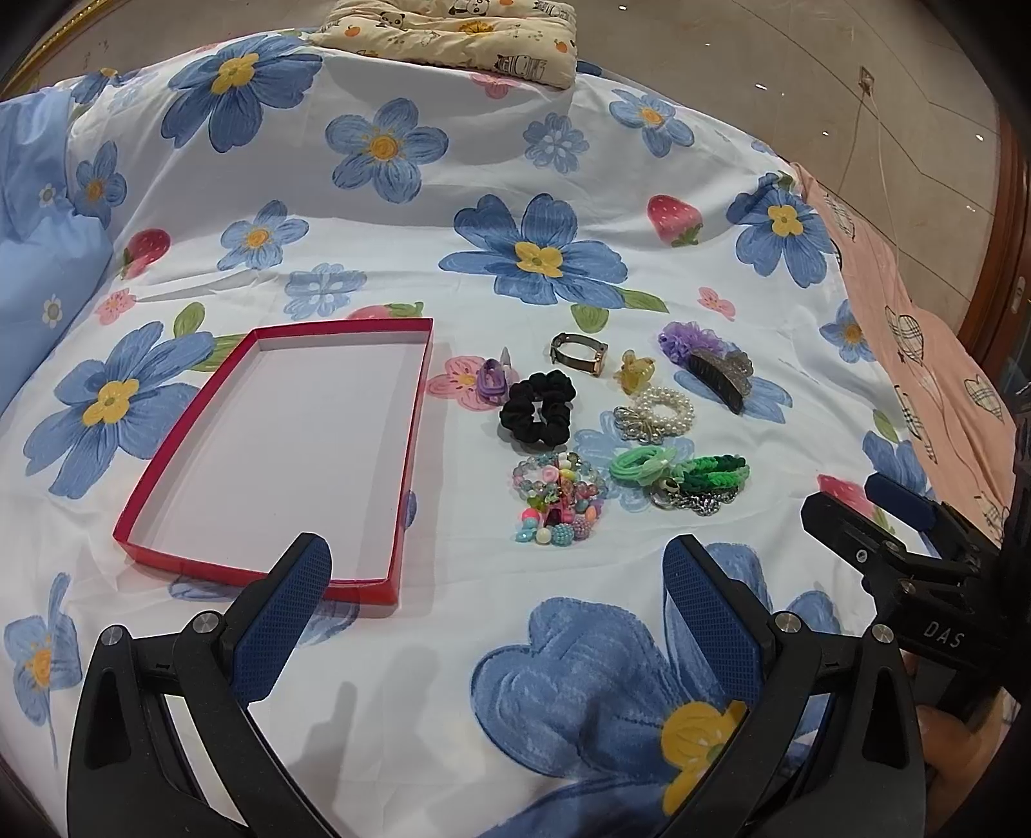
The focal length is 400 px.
### If this photo were printed as a transparency, would the shallow red-rimmed tray near 298,438 appear on the left or right when viewed face-down?
right

### Suppose the shallow red-rimmed tray near 298,438 gets nudged to the left in the picture; would it end up more centred?
no

